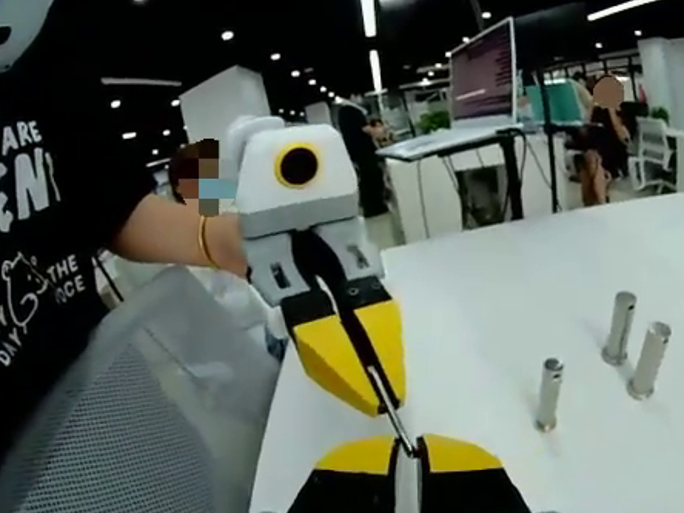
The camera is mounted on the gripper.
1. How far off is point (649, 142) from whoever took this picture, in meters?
2.12 meters
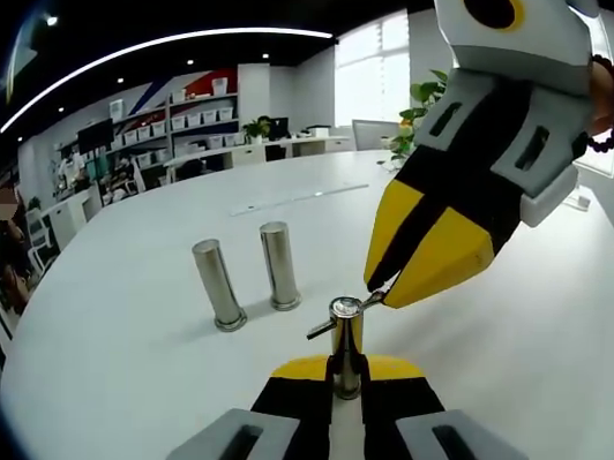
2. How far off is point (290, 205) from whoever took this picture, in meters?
0.42 meters
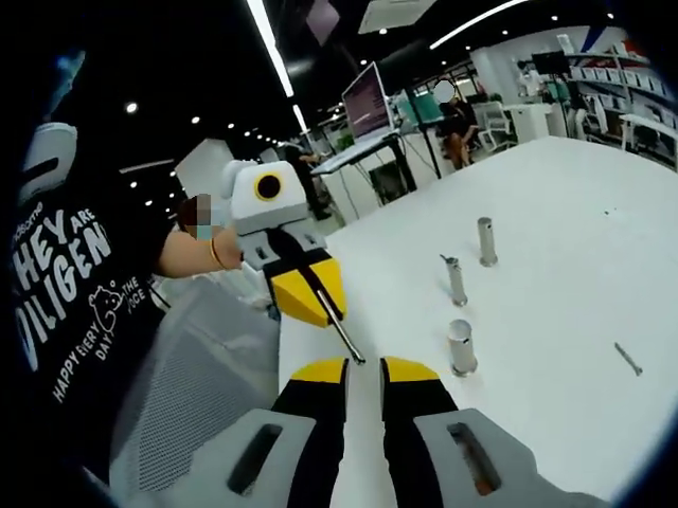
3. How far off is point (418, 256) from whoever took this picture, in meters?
0.36 meters
